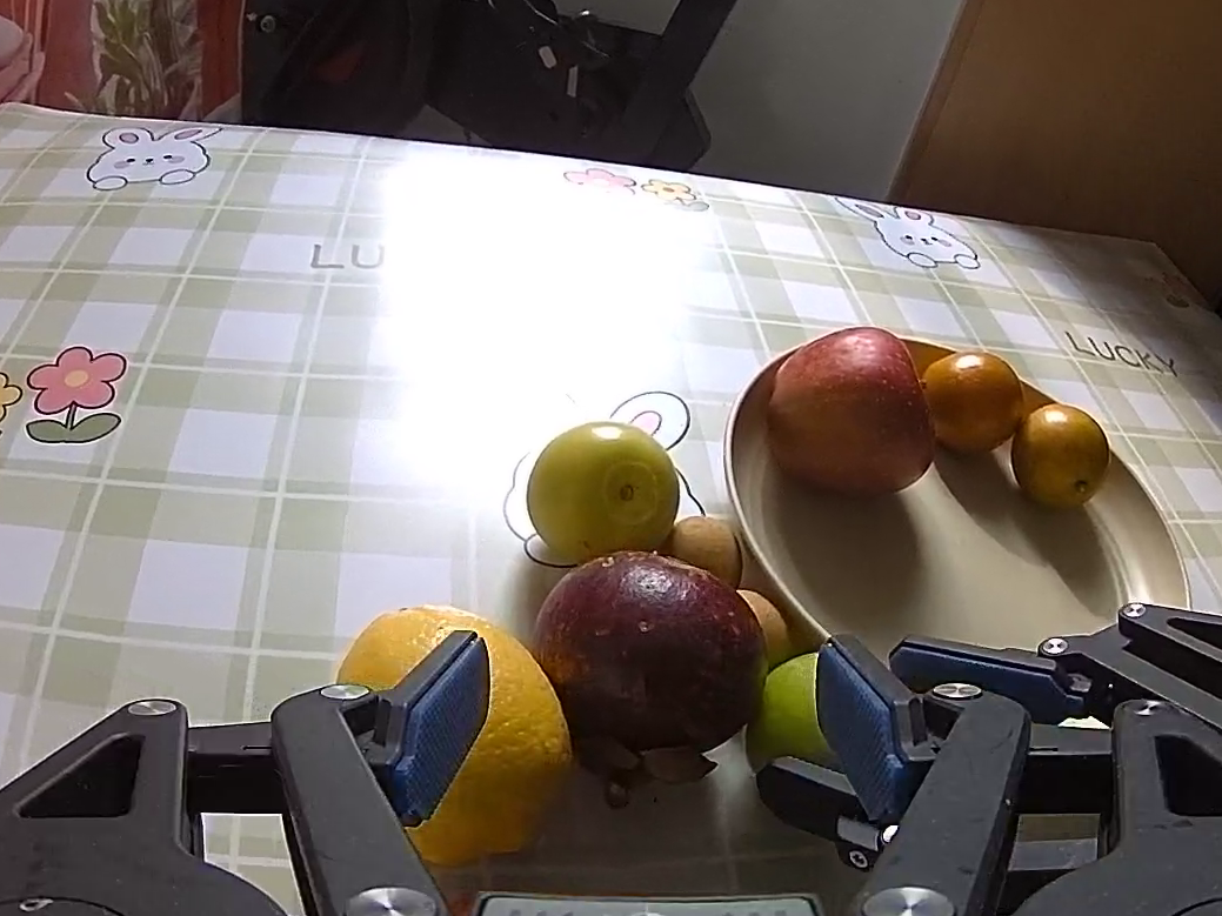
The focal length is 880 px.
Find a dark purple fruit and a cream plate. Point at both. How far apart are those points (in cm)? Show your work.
Dark purple fruit: pixel (650, 650), depth: about 20.4 cm
Cream plate: pixel (962, 556), depth: about 32.0 cm
Offset in the image plane: about 11.9 cm
Depth offset = 32.0 - 20.4 = 11.6 cm
Straight-line distance = sqrt(offset in the image plane^2 + depth offset^2) = sqrt(11.9^2 + 11.6^2) = 16.6 cm
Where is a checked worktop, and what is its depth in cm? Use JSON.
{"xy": [80, 497], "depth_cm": 25.2}
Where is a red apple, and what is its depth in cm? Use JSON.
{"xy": [850, 415], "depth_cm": 29.6}
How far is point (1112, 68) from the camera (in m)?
0.590
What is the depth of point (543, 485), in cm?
26.3
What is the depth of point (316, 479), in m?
0.285
